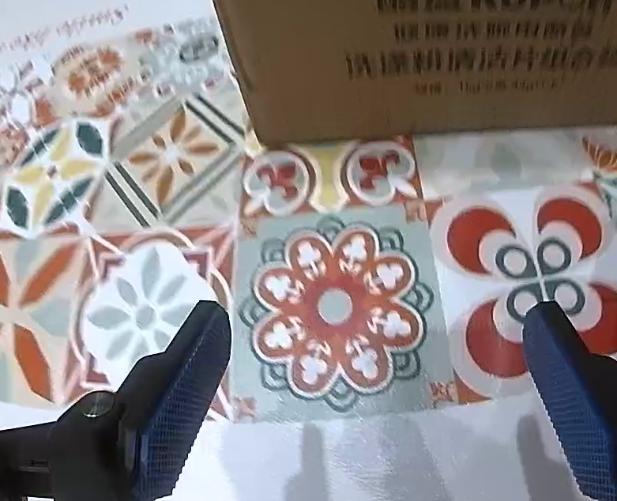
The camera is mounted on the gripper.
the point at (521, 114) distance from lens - 22.6 centimetres.
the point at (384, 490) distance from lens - 17.1 centimetres.
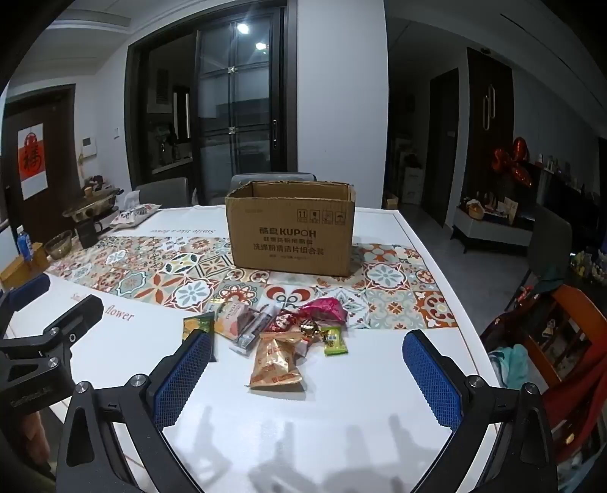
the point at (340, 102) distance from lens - 124.7 centimetres.
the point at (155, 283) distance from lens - 42.4 centimetres.
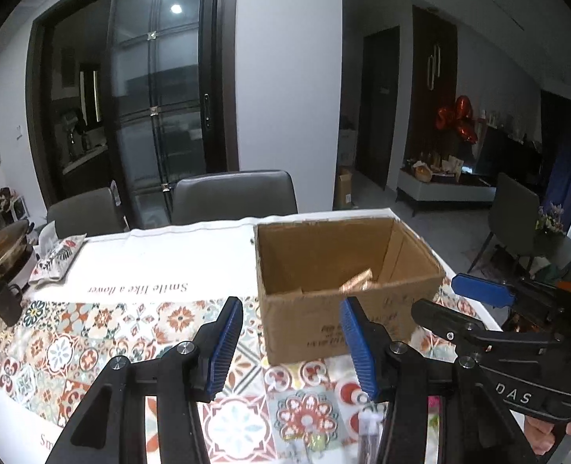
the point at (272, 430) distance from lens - 22.6 centimetres.
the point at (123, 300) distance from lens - 40.5 centimetres.
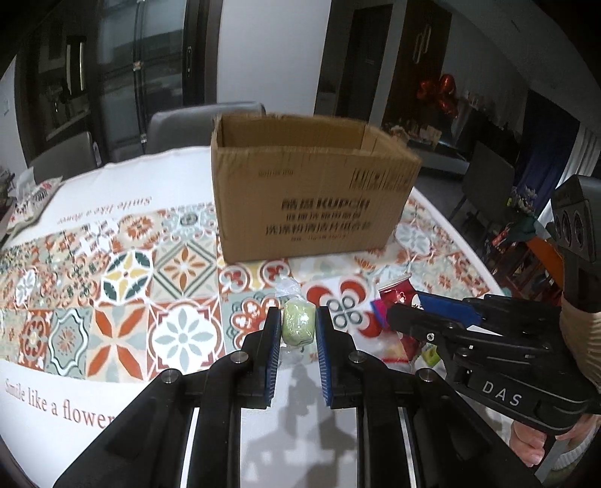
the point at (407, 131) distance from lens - 209.0 centimetres.
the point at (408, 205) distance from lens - 44.6 centimetres.
